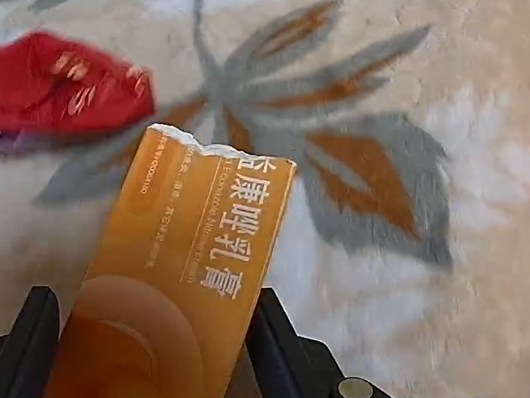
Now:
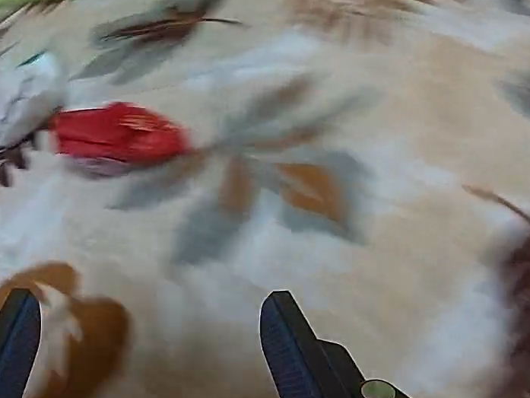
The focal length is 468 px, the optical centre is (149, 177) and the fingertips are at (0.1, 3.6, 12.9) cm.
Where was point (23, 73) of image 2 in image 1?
out of view
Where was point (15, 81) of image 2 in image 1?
out of view
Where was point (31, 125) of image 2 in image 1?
out of view
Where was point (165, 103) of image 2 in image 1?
[116, 35]
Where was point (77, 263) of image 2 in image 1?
out of view
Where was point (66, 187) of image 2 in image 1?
out of view
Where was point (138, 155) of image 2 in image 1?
[76, 118]
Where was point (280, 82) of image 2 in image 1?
[287, 10]
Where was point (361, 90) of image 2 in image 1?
[409, 29]
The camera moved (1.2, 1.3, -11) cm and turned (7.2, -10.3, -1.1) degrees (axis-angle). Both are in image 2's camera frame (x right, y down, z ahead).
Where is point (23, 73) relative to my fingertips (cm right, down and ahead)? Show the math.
Match in image 1: out of view, so can't triangulate
Depth ≈ 33.3 cm
Right of the camera ≈ -9.3 cm
Down from the camera ≈ -7.7 cm
From the fingertips = (right, down, depth) - fingertips = (-9.3, -7.7, 33.3) - (0.1, 3.6, 12.9) = (-9.4, -11.3, 20.4) cm
Between the fingers? no
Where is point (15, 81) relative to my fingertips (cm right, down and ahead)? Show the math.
Match in image 1: out of view, so can't triangulate
Depth ≈ 33.1 cm
Right of the camera ≈ -9.9 cm
Down from the camera ≈ -7.1 cm
From the fingertips = (right, down, depth) - fingertips = (-9.9, -7.1, 33.1) - (0.1, 3.6, 12.9) = (-10.0, -10.7, 20.2) cm
Between the fingers? no
